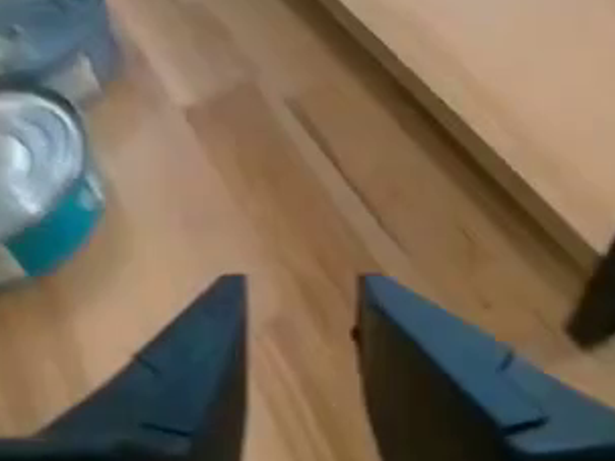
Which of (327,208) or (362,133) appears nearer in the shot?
(327,208)

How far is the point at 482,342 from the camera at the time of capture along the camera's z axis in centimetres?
8.3

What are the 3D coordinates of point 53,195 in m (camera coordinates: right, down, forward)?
(-0.095, -0.013, 0.239)

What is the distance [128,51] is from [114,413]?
300 millimetres

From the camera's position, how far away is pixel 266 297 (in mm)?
247

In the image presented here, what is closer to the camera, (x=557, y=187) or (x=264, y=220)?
(x=557, y=187)

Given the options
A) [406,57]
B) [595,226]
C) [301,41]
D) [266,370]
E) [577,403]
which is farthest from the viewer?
[301,41]

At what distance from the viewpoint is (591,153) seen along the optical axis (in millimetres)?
223

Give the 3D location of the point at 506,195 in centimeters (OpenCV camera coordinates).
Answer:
(7.8, -1.4, 26.9)

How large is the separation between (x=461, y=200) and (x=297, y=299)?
0.08 metres

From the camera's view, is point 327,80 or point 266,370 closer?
point 266,370

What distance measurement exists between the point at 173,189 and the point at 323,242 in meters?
0.07

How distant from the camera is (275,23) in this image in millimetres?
338

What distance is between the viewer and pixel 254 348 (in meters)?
0.24

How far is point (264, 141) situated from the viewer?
291 millimetres

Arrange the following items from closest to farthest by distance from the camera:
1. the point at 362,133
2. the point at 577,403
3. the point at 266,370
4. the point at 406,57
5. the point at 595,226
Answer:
the point at 577,403 < the point at 595,226 < the point at 266,370 < the point at 406,57 < the point at 362,133

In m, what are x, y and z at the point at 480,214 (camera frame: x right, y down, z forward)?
(0.067, -0.007, 0.265)

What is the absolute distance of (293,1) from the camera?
13.68 inches

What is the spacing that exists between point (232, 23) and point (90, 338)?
184 millimetres

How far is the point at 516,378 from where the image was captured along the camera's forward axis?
7.3 centimetres

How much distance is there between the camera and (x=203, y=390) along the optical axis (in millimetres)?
67

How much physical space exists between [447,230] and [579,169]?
5.7cm

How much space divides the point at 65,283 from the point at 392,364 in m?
0.20
